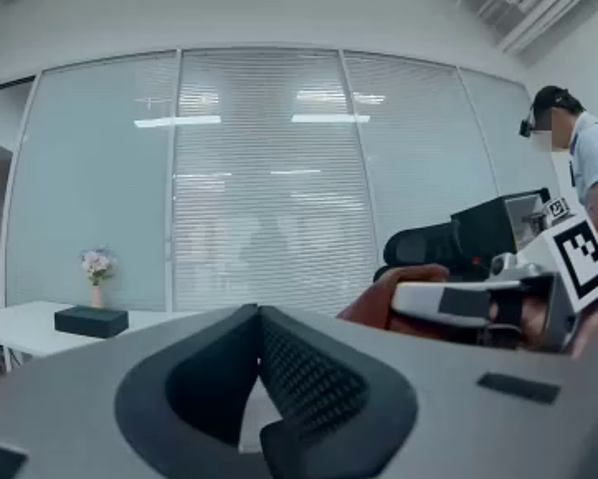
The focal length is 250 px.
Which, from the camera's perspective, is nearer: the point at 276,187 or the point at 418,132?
the point at 276,187

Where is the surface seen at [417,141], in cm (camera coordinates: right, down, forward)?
(80.2, -61.6, 151.9)

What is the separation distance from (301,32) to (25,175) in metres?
2.167

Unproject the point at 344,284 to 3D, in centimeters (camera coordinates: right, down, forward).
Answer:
(24.9, 25.1, 140.3)

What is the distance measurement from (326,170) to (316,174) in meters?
0.064

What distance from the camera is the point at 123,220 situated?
115.9cm

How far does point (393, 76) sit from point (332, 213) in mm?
1122

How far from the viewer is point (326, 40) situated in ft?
4.605

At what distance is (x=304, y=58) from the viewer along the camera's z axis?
138.2cm

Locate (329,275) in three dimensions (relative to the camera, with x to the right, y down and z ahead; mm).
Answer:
(166, 194, 1387)

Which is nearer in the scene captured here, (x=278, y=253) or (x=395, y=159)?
(x=278, y=253)

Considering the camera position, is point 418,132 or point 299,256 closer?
point 299,256

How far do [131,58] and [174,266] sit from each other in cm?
142.4

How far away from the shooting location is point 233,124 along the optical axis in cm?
128.5

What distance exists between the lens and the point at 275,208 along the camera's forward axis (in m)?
1.329

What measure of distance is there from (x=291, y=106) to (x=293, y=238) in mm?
792

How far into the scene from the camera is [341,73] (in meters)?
1.430

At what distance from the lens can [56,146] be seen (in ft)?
3.441

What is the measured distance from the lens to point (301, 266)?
4.450ft

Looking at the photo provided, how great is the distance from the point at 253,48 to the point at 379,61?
91.4 centimetres

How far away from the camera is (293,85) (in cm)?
136.2
